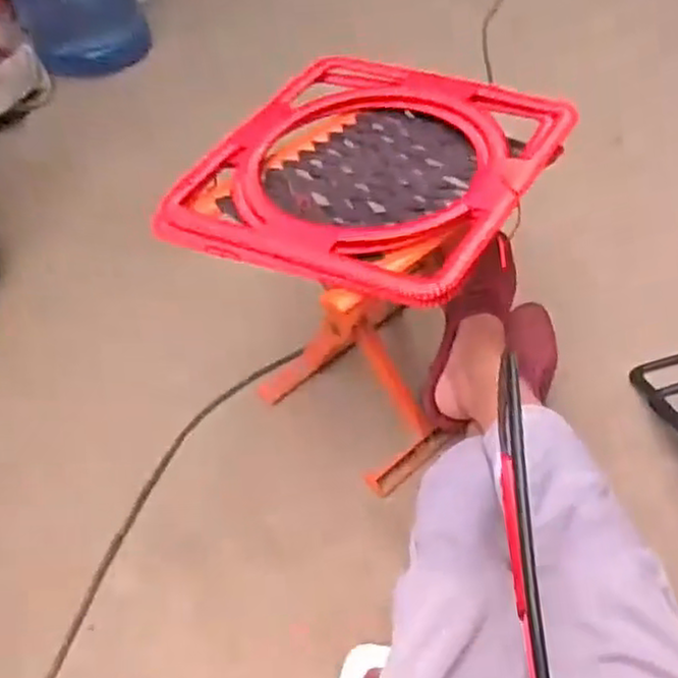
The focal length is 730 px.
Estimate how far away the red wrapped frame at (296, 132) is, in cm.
74.9
